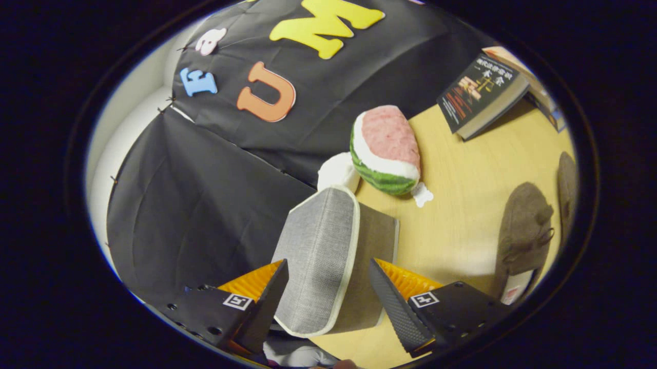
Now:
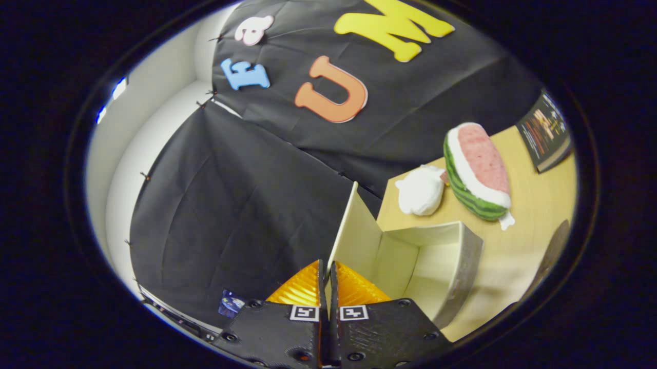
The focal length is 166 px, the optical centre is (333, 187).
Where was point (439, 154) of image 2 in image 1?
hidden
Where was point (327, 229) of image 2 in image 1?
[272, 225]
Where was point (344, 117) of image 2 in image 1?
[278, 116]
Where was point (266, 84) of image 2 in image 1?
[214, 90]
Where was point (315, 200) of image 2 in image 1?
[258, 197]
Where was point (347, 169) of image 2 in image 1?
[288, 167]
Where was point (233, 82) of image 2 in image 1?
[188, 89]
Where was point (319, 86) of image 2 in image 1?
[255, 90]
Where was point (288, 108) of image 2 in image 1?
[232, 112]
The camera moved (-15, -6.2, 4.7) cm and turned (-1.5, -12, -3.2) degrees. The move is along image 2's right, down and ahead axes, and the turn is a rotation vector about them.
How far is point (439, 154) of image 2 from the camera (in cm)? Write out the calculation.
In image 1: hidden, so can't triangulate
Depth ≈ 63.9 cm
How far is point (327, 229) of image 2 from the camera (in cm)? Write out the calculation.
In image 1: (272, 225)
Lens distortion: too large to triangulate
Depth ≈ 96.8 cm
